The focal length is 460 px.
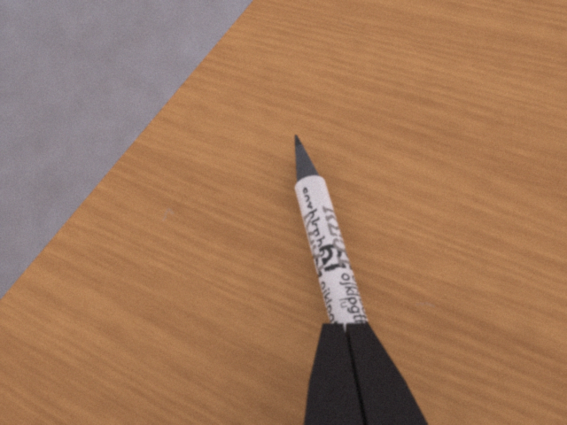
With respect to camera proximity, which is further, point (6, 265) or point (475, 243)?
point (6, 265)

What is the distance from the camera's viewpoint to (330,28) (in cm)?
17.4

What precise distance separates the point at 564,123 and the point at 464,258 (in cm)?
6.0

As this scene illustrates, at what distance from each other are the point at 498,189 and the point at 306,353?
0.072 metres

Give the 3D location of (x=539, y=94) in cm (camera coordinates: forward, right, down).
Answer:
(14.9, 8.3, -3.9)

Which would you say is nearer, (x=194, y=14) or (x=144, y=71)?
(x=144, y=71)

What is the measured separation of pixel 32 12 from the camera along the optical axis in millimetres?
468

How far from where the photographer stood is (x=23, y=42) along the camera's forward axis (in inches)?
18.53

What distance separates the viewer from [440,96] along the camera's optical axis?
0.151 metres

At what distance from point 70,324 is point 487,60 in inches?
6.12

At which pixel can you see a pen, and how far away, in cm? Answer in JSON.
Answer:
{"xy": [326, 243], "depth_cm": 11.5}

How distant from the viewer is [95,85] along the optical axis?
57.9 cm

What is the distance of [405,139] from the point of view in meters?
0.143

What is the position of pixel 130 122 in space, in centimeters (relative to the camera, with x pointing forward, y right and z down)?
(66.6, -22.3, -13.1)

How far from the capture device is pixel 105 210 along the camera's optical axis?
0.445 ft

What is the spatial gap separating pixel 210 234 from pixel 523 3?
0.148 meters

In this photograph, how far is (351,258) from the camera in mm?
122
